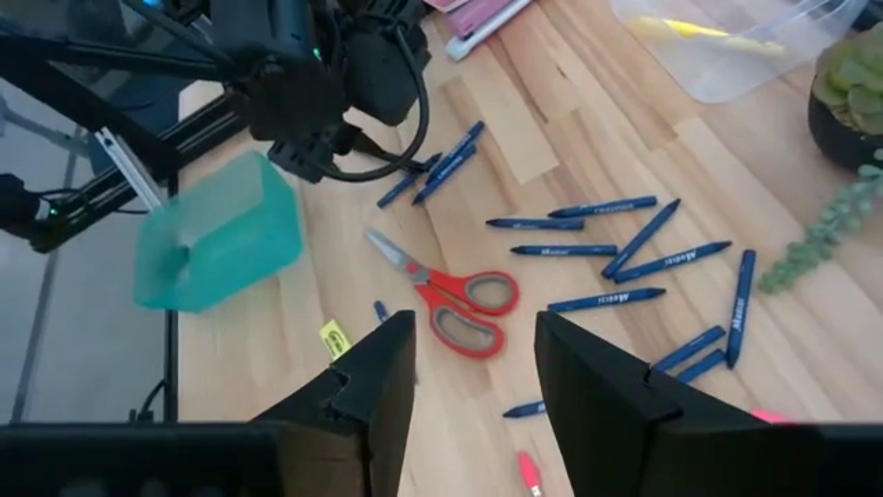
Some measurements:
Relative to the yellow eraser @ column 335, row 340, the gripper is on the right.
from the camera's view, the scissors @ column 486, row 290 is, relative to the yellow eraser @ column 335, row 340, on the right.
To place the yellow eraser @ column 335, row 340 at the blue crayon @ column 589, row 209, the robot would have to move it horizontally to the right in the image.
The vertical direction in the picture that takes the blue crayon @ column 589, row 209 to the yellow eraser @ column 335, row 340 is down.
The answer for where the yellow eraser @ column 335, row 340 is vertically in the image relative to the plant @ column 850, row 207 is down.
The move from the plant @ column 850, row 207 to the scissors @ column 486, row 290 in camera left/right, up/down and forward/back is 230 millimeters to the left, 63 millimeters down and 99 millimeters forward.
toward the plant @ column 850, row 207, the camera-relative depth direction for the yellow eraser @ column 335, row 340: closer
